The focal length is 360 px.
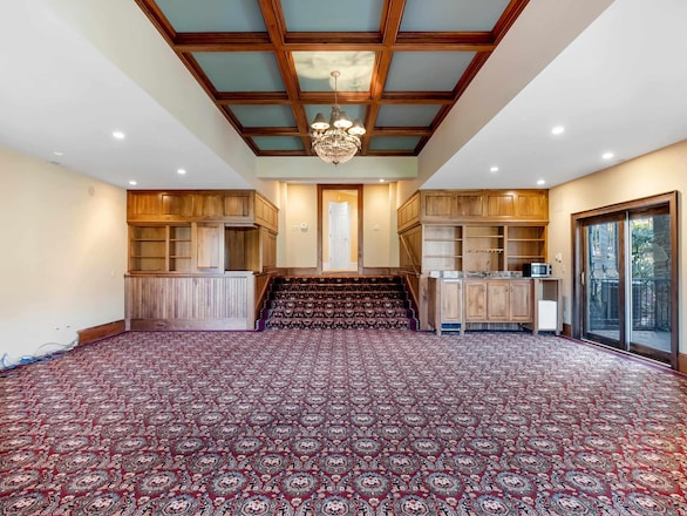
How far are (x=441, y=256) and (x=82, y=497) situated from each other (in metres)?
7.13

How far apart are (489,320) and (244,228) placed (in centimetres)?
590

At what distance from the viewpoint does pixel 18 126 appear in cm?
401

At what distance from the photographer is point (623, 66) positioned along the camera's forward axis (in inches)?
115

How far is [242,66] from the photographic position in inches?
169

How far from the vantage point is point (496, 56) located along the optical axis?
150 inches

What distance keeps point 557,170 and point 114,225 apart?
8.47 meters

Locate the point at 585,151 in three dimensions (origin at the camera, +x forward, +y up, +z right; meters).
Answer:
(5.16, 1.52, 3.47)

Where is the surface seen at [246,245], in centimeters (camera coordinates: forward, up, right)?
(930, 33, -254)

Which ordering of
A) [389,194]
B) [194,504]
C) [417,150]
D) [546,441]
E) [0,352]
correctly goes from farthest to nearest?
[389,194] > [417,150] > [0,352] > [546,441] > [194,504]

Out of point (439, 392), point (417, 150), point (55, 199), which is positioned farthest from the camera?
point (417, 150)

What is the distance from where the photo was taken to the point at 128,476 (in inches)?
88.3

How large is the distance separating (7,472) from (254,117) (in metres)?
5.25

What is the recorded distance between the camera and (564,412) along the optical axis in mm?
3320

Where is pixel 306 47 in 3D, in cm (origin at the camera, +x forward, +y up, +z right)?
(376, 223, -39)

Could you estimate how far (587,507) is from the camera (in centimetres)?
200

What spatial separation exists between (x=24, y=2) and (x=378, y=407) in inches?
154

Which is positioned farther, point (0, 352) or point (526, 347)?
point (526, 347)

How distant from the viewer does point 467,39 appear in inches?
148

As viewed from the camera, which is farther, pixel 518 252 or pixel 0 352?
pixel 518 252

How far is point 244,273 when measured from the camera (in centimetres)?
757

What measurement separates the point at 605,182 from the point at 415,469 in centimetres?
604
